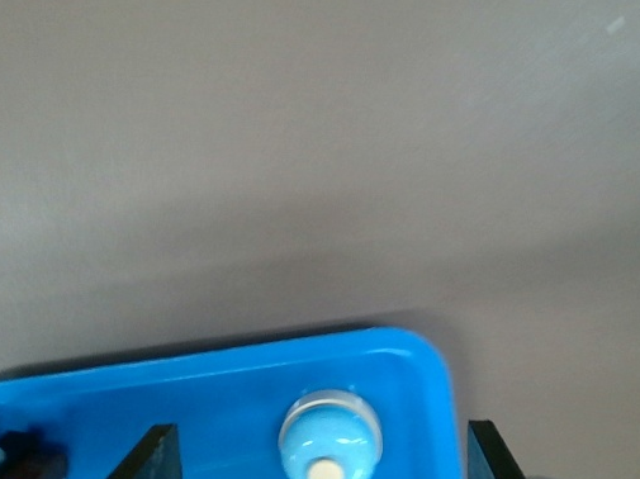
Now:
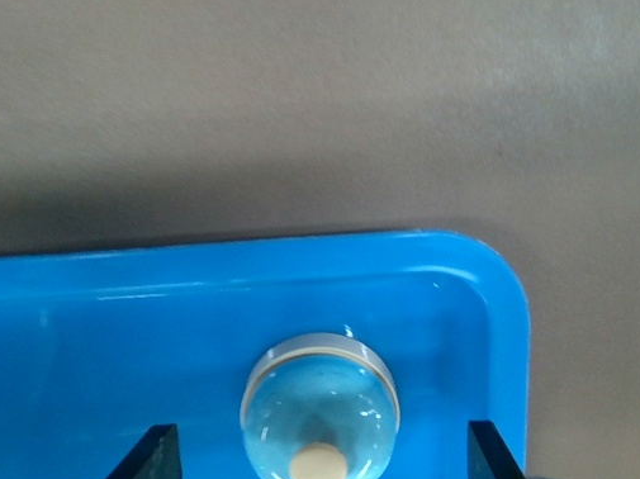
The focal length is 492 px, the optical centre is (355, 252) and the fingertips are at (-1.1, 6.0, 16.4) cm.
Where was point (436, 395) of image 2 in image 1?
[406, 428]
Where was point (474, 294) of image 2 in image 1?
[411, 365]
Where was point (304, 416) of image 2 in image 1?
[315, 443]
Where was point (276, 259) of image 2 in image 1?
[289, 351]
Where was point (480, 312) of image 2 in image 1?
[417, 376]
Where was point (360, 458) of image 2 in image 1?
[352, 467]
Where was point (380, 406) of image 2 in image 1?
[365, 435]
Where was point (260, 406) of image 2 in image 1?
[290, 438]
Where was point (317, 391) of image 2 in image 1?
[323, 427]
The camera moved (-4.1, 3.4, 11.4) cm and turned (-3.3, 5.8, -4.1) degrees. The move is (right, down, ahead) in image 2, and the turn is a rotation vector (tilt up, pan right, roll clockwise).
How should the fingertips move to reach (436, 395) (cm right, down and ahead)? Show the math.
Same point in image 1: (406, 428)
Lens distortion: small
Corrected for the turn = (406, 428) rotated by (3.3, -5.8, 4.1) degrees = (344, 397)
Disparity in x = 344 - 436 = -92 px
Pixels from centre = 344 - 355 = -11 px
Depth = (focal length * move right - pixels from centre * move ahead) / disparity = (492 * (-4.1) - (-11) * 11.4) / (-92) = (-2017.2 - (-125.4)) / (-92) = -1891.8 / (-92) = 20.6 cm
Right of the camera = (x - centre x) * depth / focal length = (436 - 355) * 20.6 / 492 = 3.4 cm
Down from the camera = (y - centre y) * depth / focal length = (395 - 252) * 20.6 / 492 = 6.0 cm
Offset = (right, down, depth) - fingertips = (3.4, 6.0, 20.6) - (-1.1, 6.0, 16.4) = (4.5, 0.0, 4.2) cm
Between the fingers? no
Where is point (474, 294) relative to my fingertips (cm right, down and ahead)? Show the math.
Same point in image 1: (411, 365)
Lens distortion: small
Corrected for the turn = (411, 365) rotated by (3.3, -5.8, 4.1) degrees = (354, 337)
Disparity in x = 354 - 474 = -120 px
Pixels from centre = 354 - 355 = -1 px
Depth = (focal length * move right - pixels from centre * move ahead) / disparity = (492 * (-4.1) - (-1) * 11.4) / (-120) = (-2017.2 - (-11.4)) / (-120) = -2005.8 / (-120) = 16.7 cm
Right of the camera = (x - centre x) * depth / focal length = (474 - 355) * 16.7 / 492 = 4.0 cm
Down from the camera = (y - centre y) * depth / focal length = (294 - 252) * 16.7 / 492 = 1.4 cm
Offset = (right, down, depth) - fingertips = (4.0, 1.4, 16.7) - (-1.1, 6.0, 16.4) = (5.1, -4.6, 0.3) cm
Between the fingers? no
